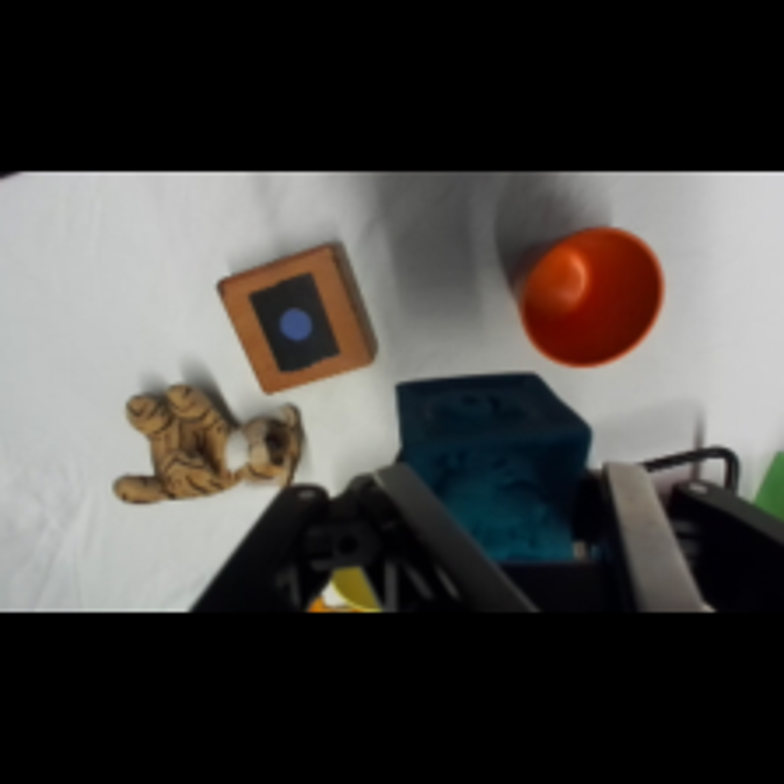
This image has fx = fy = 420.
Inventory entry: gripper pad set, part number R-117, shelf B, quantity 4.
### distance from camera to the tabletop at (106, 281)? I need it in mm.
From the viewpoint of this photo, the tabletop at (106, 281) is 326 mm away.

### How wide does the hand have to open to take the orange cup at (589, 295)? I need it in mm.
The breadth of the orange cup at (589, 295) is about 87 mm.

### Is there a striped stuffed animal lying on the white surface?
Yes, there is

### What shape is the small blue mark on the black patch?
A circle

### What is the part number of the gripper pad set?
R-117

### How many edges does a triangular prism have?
Nine

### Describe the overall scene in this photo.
A robot gripper reaches in from the bottom over a white surface, with a dark teal block at its jaws. Around it are a striped plush toy, an orange-brown block with a dark patch on it, and an orange cup. Bits of yellow and green objects show near the edges.

